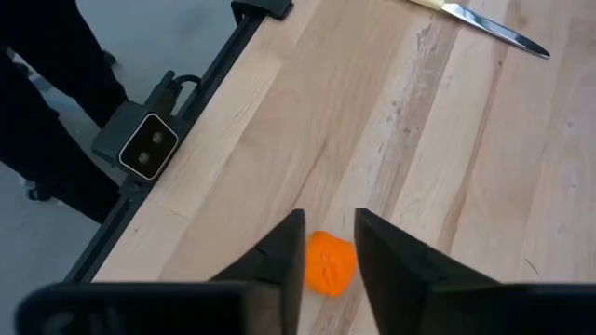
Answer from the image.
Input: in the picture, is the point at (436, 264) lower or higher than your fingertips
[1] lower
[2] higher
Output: 1
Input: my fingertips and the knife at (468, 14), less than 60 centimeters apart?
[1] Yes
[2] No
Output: 1
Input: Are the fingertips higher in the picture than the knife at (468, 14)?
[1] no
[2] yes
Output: 1
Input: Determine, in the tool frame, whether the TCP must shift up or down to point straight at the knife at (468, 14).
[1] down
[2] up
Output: 2
